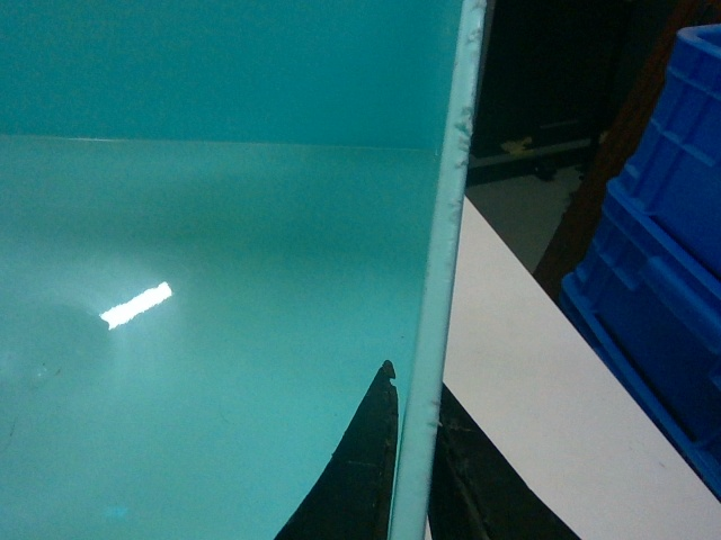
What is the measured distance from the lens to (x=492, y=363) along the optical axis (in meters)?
0.428

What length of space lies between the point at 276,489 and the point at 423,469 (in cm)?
9.7

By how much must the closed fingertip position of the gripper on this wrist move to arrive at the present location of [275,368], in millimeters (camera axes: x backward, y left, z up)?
(-61, 42, -9)

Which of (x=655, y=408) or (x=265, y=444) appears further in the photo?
(x=655, y=408)

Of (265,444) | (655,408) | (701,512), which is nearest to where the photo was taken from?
(265,444)

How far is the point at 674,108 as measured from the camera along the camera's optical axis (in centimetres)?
41.9

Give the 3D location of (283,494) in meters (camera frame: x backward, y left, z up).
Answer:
(-0.149, 0.028, -0.071)

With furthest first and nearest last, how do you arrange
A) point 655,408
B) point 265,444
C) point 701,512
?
point 655,408 → point 701,512 → point 265,444

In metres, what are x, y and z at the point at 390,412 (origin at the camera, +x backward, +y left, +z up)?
(-0.082, -0.004, -0.024)

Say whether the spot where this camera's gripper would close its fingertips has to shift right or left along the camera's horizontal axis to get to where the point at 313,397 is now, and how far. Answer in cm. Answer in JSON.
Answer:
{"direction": "left", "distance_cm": 2.8}

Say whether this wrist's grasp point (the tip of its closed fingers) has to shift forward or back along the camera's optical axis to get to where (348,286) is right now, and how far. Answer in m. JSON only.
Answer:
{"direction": "forward", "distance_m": 0.066}

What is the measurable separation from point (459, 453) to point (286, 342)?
4.02 inches

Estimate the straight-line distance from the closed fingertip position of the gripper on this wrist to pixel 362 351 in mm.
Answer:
58

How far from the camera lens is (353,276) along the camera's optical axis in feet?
0.552

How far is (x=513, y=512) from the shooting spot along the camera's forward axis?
0.063 m

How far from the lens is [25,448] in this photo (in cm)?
16.6

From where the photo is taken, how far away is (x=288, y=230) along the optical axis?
0.177 metres

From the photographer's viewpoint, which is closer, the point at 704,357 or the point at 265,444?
the point at 265,444

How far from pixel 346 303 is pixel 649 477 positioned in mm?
322

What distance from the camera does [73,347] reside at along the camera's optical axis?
0.575ft

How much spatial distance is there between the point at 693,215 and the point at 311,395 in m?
0.430

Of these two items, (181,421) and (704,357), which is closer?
(181,421)

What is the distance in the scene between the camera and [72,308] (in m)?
0.179

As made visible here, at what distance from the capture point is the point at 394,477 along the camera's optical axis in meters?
0.071

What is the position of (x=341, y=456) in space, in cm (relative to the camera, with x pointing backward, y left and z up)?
(-7.2, 0.4, -2.8)

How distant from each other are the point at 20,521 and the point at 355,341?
130mm

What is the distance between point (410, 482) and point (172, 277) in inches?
5.53
